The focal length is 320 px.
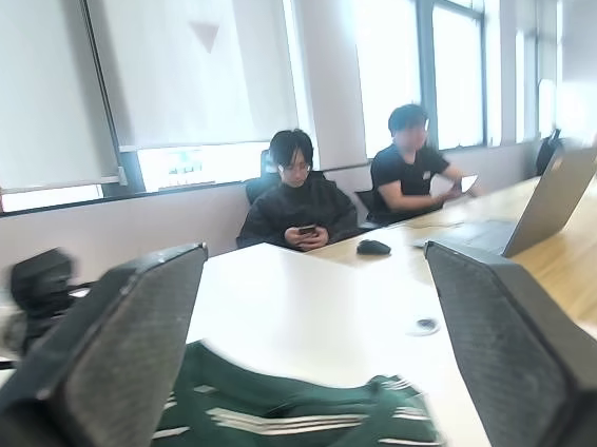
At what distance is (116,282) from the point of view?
0.220 feet

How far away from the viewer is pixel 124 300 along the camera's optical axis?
2.49 inches

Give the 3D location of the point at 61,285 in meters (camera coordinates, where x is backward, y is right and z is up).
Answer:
(-0.305, -0.223, -0.059)

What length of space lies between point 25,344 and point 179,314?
301 mm

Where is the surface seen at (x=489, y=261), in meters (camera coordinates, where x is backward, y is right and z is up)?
(-0.072, 0.043, -0.009)

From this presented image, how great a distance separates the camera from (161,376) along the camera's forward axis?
7.2 cm

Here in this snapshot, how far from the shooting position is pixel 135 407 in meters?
0.06

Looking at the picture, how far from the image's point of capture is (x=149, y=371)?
0.07 metres

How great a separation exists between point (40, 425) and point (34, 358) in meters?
0.01

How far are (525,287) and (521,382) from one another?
0.061 ft

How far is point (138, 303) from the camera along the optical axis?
0.217ft

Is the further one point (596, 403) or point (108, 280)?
point (108, 280)

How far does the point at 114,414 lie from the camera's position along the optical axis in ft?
0.19

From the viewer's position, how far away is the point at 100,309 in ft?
0.20

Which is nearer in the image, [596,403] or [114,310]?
[596,403]

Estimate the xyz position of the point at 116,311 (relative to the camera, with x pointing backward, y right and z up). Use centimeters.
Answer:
(-6.1, -3.5, -1.7)

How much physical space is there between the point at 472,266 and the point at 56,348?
0.09 metres

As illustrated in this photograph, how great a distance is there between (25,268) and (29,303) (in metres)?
0.03

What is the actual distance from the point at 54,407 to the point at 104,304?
0.062 feet

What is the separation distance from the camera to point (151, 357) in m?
0.07
